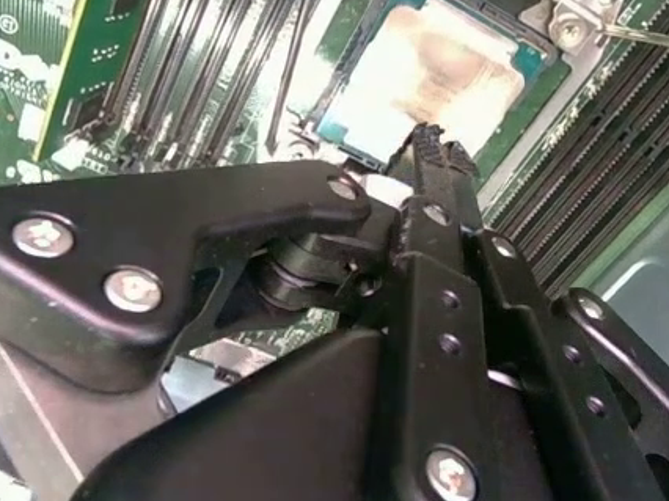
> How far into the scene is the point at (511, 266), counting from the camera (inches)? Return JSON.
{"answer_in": 4.7}
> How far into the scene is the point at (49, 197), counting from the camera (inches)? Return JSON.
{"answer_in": 3.1}
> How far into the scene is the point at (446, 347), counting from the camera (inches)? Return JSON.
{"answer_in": 3.3}
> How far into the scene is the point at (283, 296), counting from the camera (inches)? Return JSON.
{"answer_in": 4.3}
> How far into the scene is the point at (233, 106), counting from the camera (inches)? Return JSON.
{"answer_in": 7.2}
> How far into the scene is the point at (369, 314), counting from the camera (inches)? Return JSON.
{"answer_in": 4.0}
